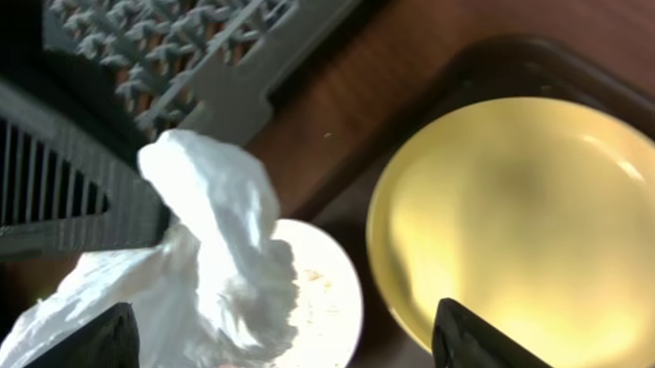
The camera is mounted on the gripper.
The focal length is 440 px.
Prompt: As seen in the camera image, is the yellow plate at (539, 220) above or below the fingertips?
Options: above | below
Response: above

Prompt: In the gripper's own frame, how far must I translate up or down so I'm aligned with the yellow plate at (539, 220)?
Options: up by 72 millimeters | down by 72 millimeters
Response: down by 72 millimeters

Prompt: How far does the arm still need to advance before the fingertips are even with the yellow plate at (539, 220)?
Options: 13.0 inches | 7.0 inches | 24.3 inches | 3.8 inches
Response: 7.0 inches

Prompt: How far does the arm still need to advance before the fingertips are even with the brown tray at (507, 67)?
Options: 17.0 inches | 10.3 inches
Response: 10.3 inches

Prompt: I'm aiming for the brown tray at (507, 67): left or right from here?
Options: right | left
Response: right

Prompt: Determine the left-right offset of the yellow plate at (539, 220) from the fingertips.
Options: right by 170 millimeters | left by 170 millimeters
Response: right by 170 millimeters

